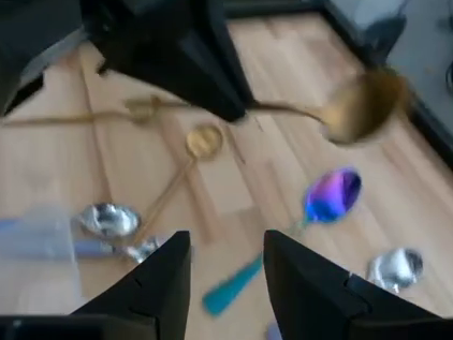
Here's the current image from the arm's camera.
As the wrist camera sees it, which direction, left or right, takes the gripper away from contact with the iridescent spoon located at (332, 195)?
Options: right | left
left
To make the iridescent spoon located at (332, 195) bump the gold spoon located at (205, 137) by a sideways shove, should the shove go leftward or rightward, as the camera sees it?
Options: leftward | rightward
leftward
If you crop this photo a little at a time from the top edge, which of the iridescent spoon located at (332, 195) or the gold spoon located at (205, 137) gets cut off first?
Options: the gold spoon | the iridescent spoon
the gold spoon
